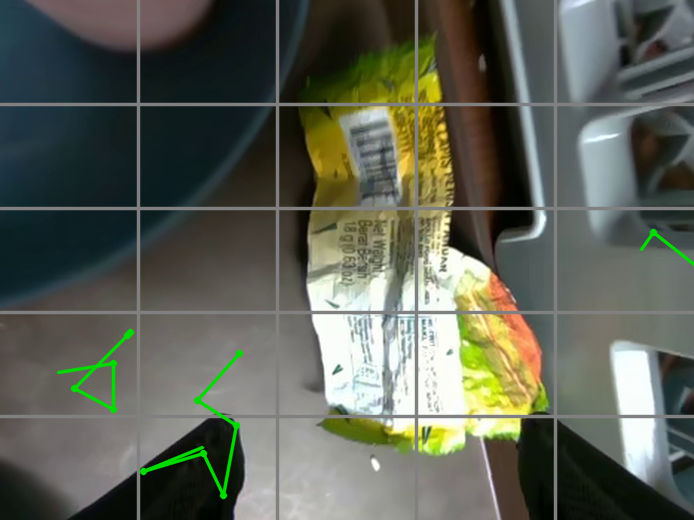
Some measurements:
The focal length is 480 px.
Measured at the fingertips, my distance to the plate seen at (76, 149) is 0.128 m.
